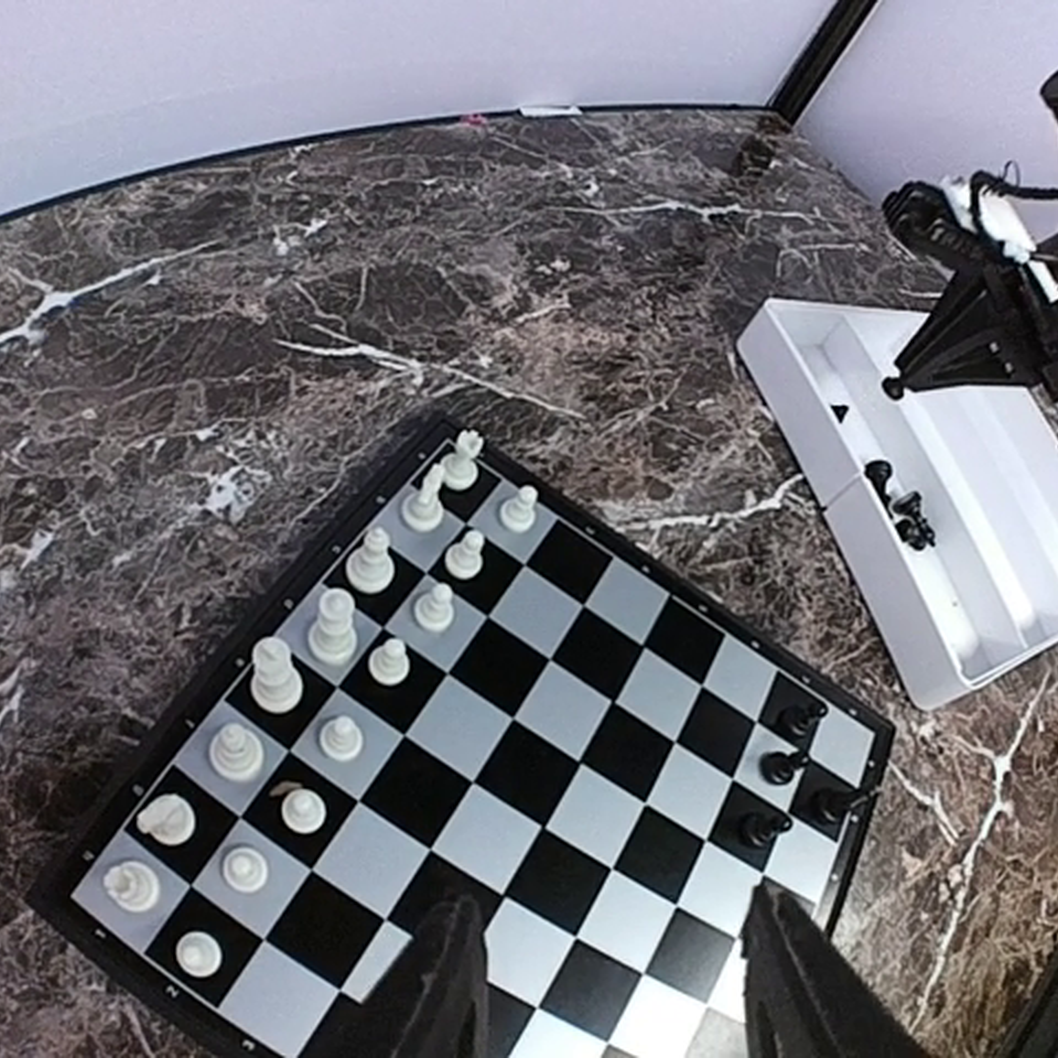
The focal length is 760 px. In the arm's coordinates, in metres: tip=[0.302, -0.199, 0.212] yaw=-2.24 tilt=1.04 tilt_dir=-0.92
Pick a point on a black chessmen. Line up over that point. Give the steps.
Black chessmen: pixel (761, 827)
Spot straight below the gripper: (410, 947)
Offset right in the image ≈ 0.141 m
Offset up in the image ≈ 0.051 m
Image right, in the arm's axes = (cos(yaw), sin(yaw)) = (cos(-2.24), sin(-2.24)) = (-0.620, -0.784)
Image up, in the arm's axes = (-sin(yaw), cos(yaw)) = (0.784, -0.620)
Move = offset right · image right + offset up · image up = 0.141 · (-0.620, -0.784) + 0.051 · (0.784, -0.620) = (-0.047, -0.142) m
Goal = tip + move = (0.302, -0.199) + (-0.047, -0.142) = (0.255, -0.341) m
Distance to move = √((-0.047)² + (-0.142)²) = 0.150 m
Already lined up (within 0.02 m)? 0.150 ≥ 0.02, so no
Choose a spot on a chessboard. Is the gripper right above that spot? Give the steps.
Chessboard: pixel (477, 699)
Spot straight below the gripper: (410, 947)
Offset right in the image ≈ 0.018 m
Offset up in the image ≈ 0.098 m
Image right, in the arm's axes = (cos(yaw), sin(yaw)) = (cos(-2.24), sin(-2.24)) = (-0.620, -0.784)
Image up, in the arm's axes = (-sin(yaw), cos(yaw)) = (0.784, -0.620)
Move = offset right · image right + offset up · image up = 0.018 · (-0.620, -0.784) + 0.098 · (0.784, -0.620) = (0.066, -0.075) m
Goal = tip + move = (0.302, -0.199) + (0.066, -0.075) = (0.368, -0.274) m
Distance to move = √(0.066² + (-0.075)²) = 0.100 m
Lined up (within 0.02 m)? 0.100 ≥ 0.02, so no
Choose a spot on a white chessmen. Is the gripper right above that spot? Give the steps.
White chessmen: pixel (331, 638)
Spot straight below the gripper: (410, 947)
Offset right in the image ≈ -0.042 m
Offset up in the image ≈ 0.107 m
Image right, in the arm's axes = (cos(yaw), sin(yaw)) = (cos(-2.24), sin(-2.24)) = (-0.620, -0.784)
Image up, in the arm's axes = (-sin(yaw), cos(yaw)) = (0.784, -0.620)
Move = offset right · image right + offset up · image up = -0.042 · (-0.620, -0.784) + 0.107 · (0.784, -0.620) = (0.110, -0.033) m
Goal = tip + move = (0.302, -0.199) + (0.110, -0.033) = (0.412, -0.232) m
Distance to move = √(0.110² + (-0.033)²) = 0.115 m
Lined up (within 0.02 m)? 0.115 ≥ 0.02, so no
